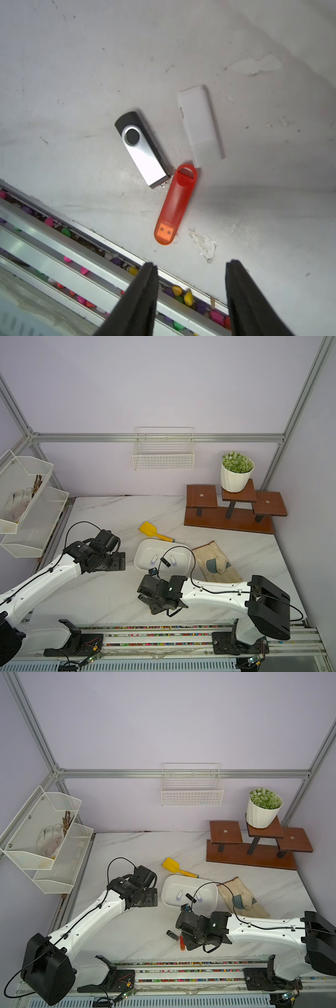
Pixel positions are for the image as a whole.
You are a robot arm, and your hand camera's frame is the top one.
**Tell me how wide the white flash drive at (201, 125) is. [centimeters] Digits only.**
2

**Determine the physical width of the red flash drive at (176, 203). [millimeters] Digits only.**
17

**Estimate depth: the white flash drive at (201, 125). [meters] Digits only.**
0.13

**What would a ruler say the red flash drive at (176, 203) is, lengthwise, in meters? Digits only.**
0.06

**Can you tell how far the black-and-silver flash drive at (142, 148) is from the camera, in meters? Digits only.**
0.14

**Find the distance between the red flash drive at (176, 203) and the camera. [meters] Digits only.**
0.14

